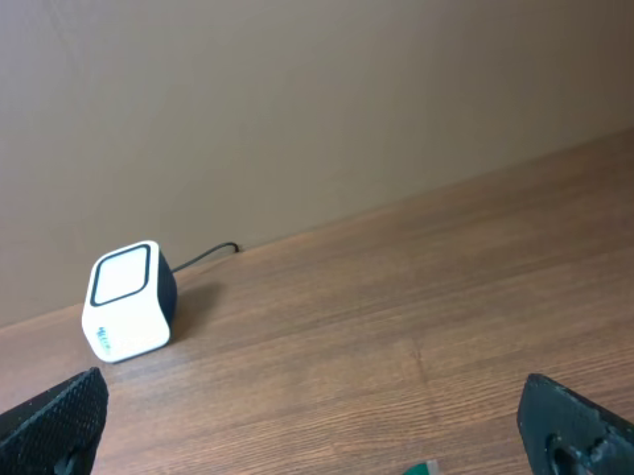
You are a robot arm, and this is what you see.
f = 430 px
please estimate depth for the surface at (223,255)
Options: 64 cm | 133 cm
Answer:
64 cm
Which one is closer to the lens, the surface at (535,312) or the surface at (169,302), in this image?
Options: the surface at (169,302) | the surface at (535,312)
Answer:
the surface at (535,312)
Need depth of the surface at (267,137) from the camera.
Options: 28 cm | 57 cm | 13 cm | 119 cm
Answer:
57 cm
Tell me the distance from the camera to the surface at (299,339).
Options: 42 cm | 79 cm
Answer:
42 cm
